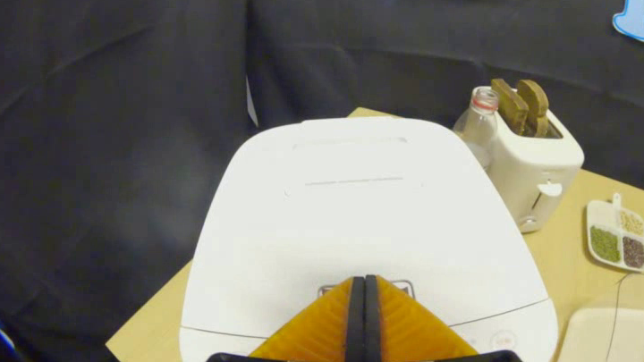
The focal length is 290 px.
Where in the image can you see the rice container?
(600, 349)

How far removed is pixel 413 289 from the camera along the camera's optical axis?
162mm

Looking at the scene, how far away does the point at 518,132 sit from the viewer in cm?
33.5

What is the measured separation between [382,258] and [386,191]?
0.069 meters

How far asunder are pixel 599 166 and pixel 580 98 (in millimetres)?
254

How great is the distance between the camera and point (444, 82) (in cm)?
60.4

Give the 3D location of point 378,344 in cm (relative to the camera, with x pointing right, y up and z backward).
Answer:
(1.8, -7.0, -8.9)

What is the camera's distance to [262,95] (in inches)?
33.99

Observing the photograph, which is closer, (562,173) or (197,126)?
(562,173)

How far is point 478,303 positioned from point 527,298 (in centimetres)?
3.5

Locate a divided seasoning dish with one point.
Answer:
[618, 234]

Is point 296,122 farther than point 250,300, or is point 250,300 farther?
point 296,122

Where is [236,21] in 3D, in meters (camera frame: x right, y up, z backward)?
(-0.261, 0.498, -0.665)

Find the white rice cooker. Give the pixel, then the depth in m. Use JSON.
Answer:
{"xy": [362, 203], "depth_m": 0.222}

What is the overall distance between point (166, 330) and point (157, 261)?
0.549m

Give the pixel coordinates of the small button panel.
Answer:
(402, 285)

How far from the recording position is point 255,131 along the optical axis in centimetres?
93.1

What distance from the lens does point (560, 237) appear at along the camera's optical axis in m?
0.341

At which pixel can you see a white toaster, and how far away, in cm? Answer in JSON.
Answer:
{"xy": [537, 163], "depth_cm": 27.8}

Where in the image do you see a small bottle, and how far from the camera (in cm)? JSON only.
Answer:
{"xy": [477, 116], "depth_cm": 31.5}

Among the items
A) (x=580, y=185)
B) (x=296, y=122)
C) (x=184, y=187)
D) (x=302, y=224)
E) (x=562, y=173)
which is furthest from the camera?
(x=296, y=122)

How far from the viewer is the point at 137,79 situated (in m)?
0.542

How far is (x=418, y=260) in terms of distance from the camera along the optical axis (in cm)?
17.8
